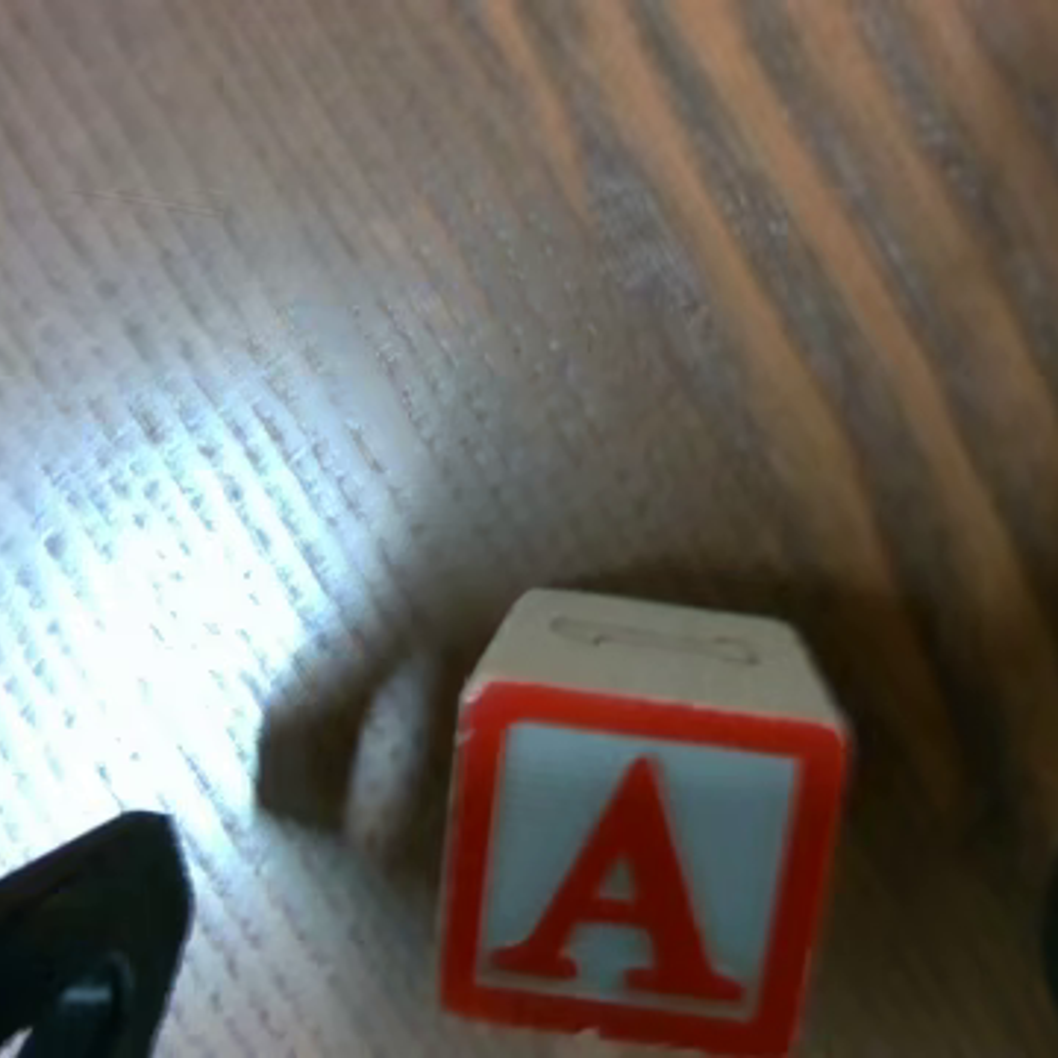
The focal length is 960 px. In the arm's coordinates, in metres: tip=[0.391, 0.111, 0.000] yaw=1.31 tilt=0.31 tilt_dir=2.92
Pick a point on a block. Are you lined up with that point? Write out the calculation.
Block: at (648, 780)
Where the gripper would land: (597, 868)
Offset right in the image ~ 0.005 m
Offset up in the image ~ 0.017 m
Image right, in the arm's axes = (cos(yaw), sin(yaw)) = (cos(1.31), sin(1.31)) = (0.258, 0.966)
Image up, in the arm's axes = (-sin(yaw), cos(yaw)) = (-0.966, 0.258)
Move = offset right * image right + offset up * image up = 0.005 * (0.258, 0.966) + 0.017 * (-0.966, 0.258) = (-0.015, 0.009) m
Target = tip + move = (0.391, 0.111) + (-0.015, 0.009) = (0.376, 0.120) m
Distance to move = sqrt((-0.015)**2 + 0.009**2) = 0.017 m
Lined up (within 0.02 m)? 0.017 < 0.02, so yes
